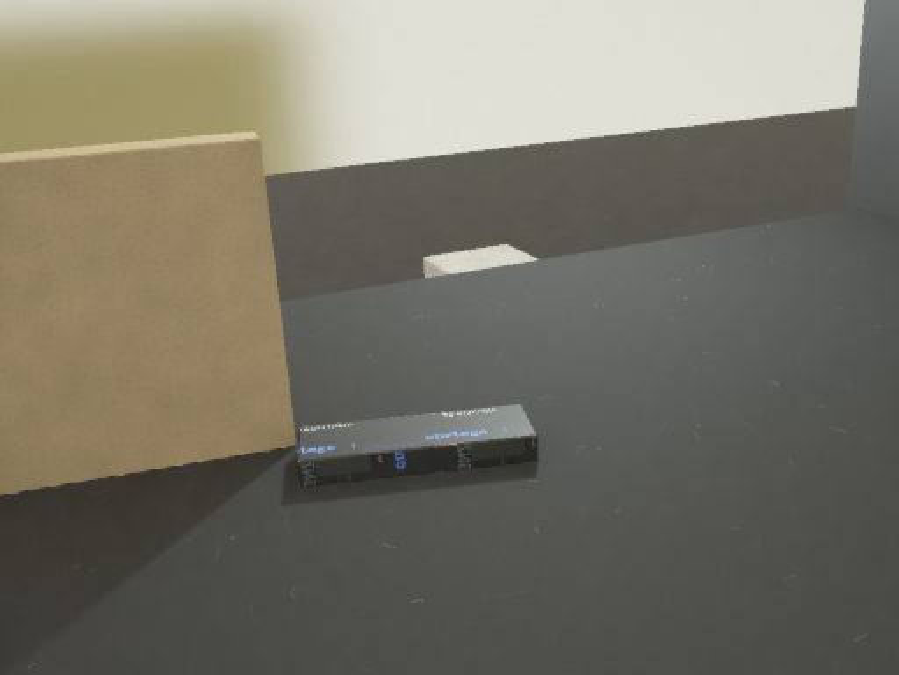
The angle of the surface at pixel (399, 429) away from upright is 90 degrees.
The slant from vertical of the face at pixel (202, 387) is 0 degrees.
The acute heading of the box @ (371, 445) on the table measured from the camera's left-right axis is 7 degrees.
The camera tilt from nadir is 71 degrees.
